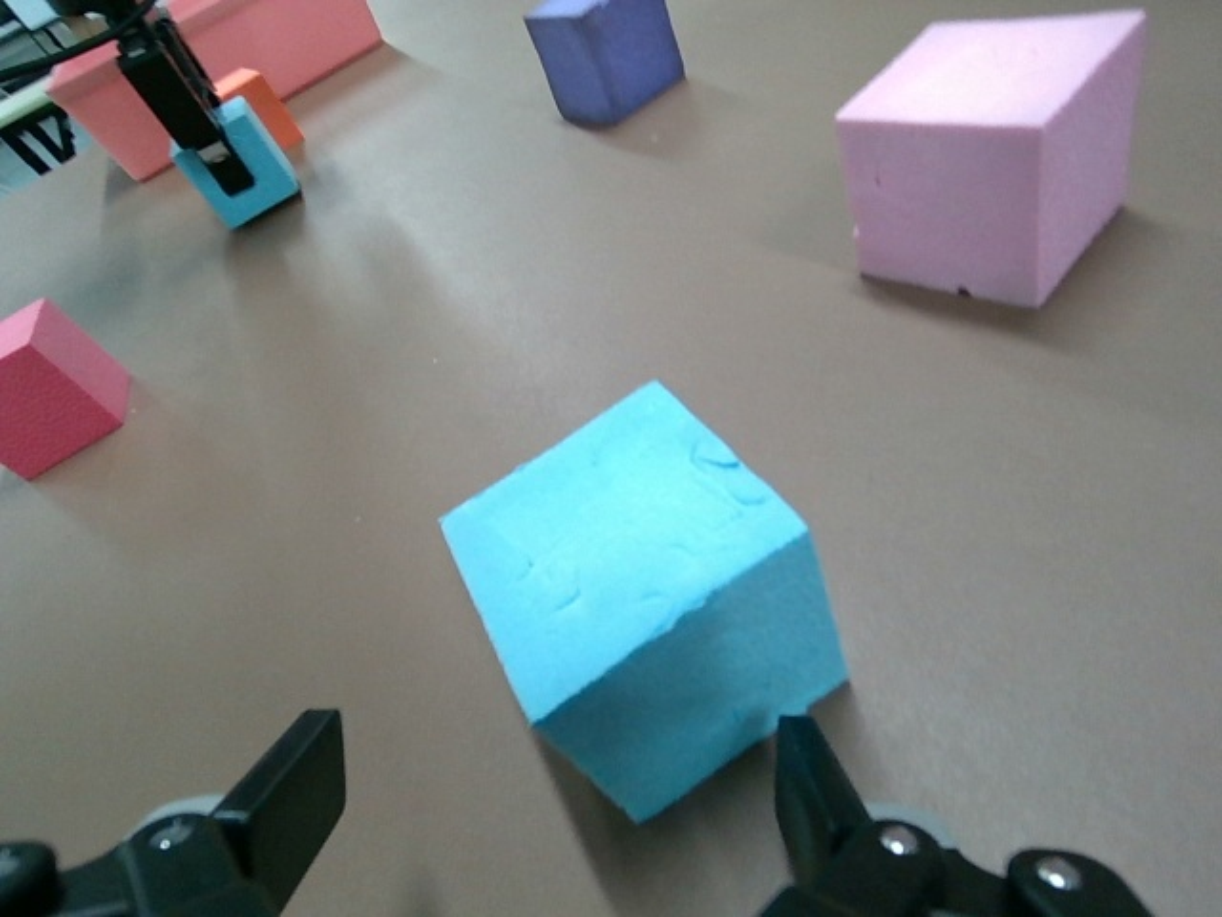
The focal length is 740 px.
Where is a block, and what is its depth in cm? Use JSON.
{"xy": [640, 593], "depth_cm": 13.9}
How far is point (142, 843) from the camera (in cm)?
10.1
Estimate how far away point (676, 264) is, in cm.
31.9
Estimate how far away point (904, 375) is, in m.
0.234
